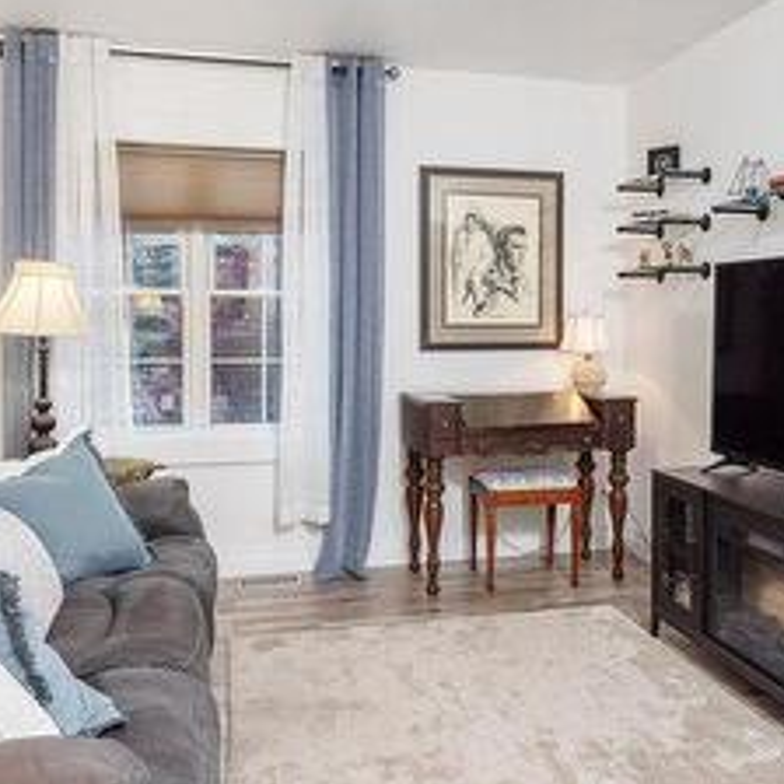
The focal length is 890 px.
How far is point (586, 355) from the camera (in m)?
4.223
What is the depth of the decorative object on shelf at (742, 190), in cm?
344.1
